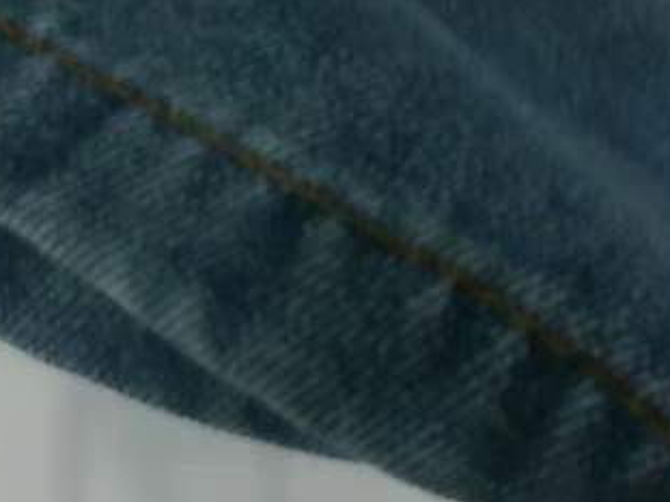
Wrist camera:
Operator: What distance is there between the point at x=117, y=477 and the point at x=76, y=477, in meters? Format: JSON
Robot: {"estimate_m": 0.007}
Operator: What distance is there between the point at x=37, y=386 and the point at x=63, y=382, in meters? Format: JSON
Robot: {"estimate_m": 0.004}
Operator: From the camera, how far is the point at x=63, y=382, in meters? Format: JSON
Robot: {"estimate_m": 0.215}
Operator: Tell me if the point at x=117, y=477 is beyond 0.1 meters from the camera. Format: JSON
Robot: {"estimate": true}
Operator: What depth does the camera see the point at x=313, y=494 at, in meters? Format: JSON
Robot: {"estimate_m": 0.228}
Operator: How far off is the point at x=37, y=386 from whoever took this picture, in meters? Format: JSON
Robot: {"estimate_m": 0.214}
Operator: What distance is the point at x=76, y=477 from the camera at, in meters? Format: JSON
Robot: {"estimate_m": 0.221}
